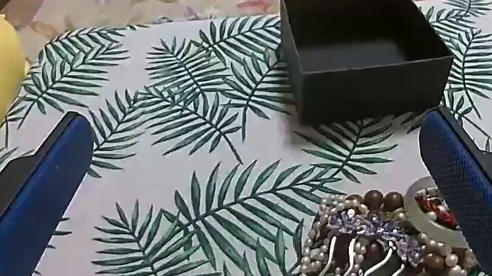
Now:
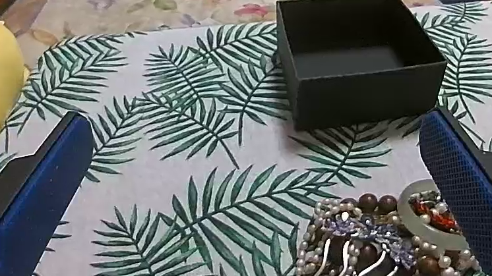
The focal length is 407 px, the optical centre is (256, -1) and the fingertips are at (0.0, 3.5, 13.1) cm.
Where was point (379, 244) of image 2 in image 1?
[385, 241]
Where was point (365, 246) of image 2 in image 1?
[371, 244]
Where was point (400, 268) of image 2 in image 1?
[407, 266]
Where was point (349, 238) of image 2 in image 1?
[355, 236]
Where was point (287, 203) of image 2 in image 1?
[291, 199]
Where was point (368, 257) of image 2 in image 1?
[374, 255]
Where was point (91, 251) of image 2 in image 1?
[92, 249]
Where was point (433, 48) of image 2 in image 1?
[439, 42]
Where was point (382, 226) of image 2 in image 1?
[389, 224]
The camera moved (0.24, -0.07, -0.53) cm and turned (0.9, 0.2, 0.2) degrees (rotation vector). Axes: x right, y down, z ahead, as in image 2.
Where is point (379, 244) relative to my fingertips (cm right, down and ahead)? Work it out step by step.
Match in image 1: (385, 241)
Lens distortion: too large to triangulate
Depth by eye ≈ 20.2 cm
Right of the camera ≈ 7.3 cm
Down from the camera ≈ 14.6 cm
Offset = (right, down, depth) − fingertips = (7.3, 14.6, 20.2) − (0.0, 3.5, 13.1) = (7.3, 11.1, 7.1) cm
Would the fingertips close on that exact spot? no
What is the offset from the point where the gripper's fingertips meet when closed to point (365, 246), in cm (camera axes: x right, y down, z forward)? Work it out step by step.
Match in image 1: (371, 244)
Lens distortion: too large to triangulate
Depth by eye ≈ 20.4 cm
Right of the camera ≈ 6.5 cm
Down from the camera ≈ 14.8 cm
Offset = (right, down, depth) − fingertips = (6.5, 14.8, 20.4) − (0.0, 3.5, 13.1) = (6.5, 11.3, 7.3) cm
Would the fingertips close on that exact spot? no
